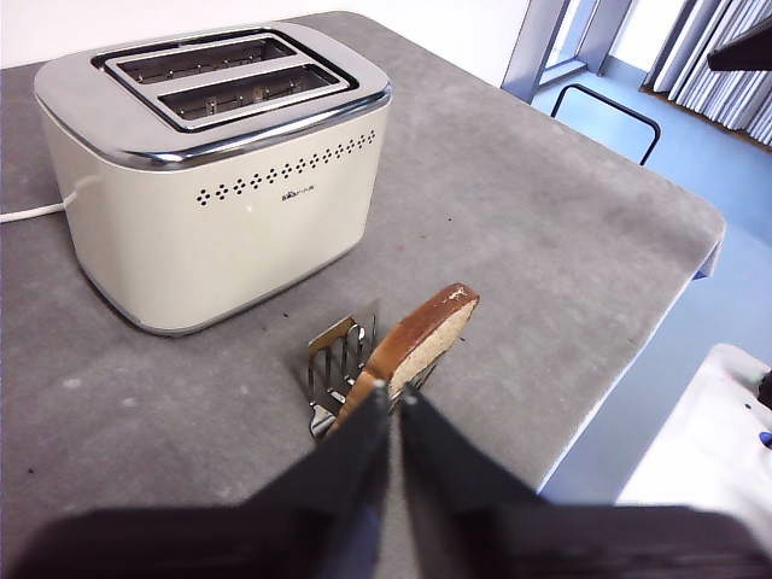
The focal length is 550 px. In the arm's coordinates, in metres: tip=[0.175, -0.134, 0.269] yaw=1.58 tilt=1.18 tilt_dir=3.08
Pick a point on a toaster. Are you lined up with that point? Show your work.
Toaster: at (218, 205)
Spot straight below the gripper: below the image
Error right in the image ≈ -0.102 m
Error up in the image ≈ 0.232 m
Image right, in the arm's axes = (cos(yaw), sin(yaw)) = (cos(1.58), sin(1.58)) = (-0.009, 1.000)
Image up, in the arm's axes = (-sin(yaw), cos(yaw)) = (-1.000, -0.009)
Move = error right × image right + error up × image up = -0.102 × (-0.009, 1.000) + 0.232 × (-1.000, -0.009) = (-0.231, -0.104) m
Goal = tip + move = (0.175, -0.134) + (-0.231, -0.104) = (-0.056, -0.238) m
Length of the move = √((-0.231)² + (-0.104)²) = 0.253 m
Lined up (within 0.02 m)? 0.253 ≥ 0.02, so no
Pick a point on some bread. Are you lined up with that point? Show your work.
Bread: at (422, 339)
Spot straight below the gripper: below the image
Error right in the image ≈ 0.038 m
Error up in the image ≈ 0.141 m
Image right, in the arm's axes = (cos(yaw), sin(yaw)) = (cos(1.58), sin(1.58)) = (-0.009, 1.000)
Image up, in the arm's axes = (-sin(yaw), cos(yaw)) = (-1.000, -0.009)
Move = error right × image right + error up × image up = 0.038 × (-0.009, 1.000) + 0.141 × (-1.000, -0.009) = (-0.141, 0.037) m
Goal = tip + move = (0.175, -0.134) + (-0.141, 0.037) = (0.034, -0.097) m
Length of the move = √((-0.141)² + 0.037²) = 0.146 m
Lined up (within 0.02 m)? 0.146 ≥ 0.02, so no
